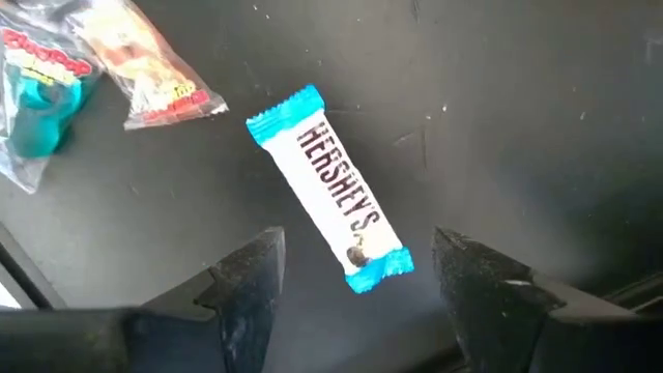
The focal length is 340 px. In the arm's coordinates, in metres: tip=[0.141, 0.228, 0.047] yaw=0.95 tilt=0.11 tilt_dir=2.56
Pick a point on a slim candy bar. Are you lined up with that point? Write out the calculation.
Slim candy bar: at (291, 130)
Going straight down, the gripper lands at: (354, 199)
Offset right in the image ≈ -0.028 m
Offset up in the image ≈ 0.032 m
Image right, in the arm's axes = (cos(yaw), sin(yaw)) = (cos(0.95), sin(0.95)) = (0.582, 0.813)
Image up, in the arm's axes = (-sin(yaw), cos(yaw)) = (-0.813, 0.582)
Move = offset right × image right + offset up × image up = -0.028 × (0.582, 0.813) + 0.032 × (-0.813, 0.582) = (-0.042, -0.004) m
New position = tip + move = (0.141, 0.228) + (-0.042, -0.004) = (0.099, 0.224) m
Length of the move = √((-0.042)² + (-0.004)²) = 0.042 m
Lined up (within 0.02 m)? 0.042 ≥ 0.02, so no
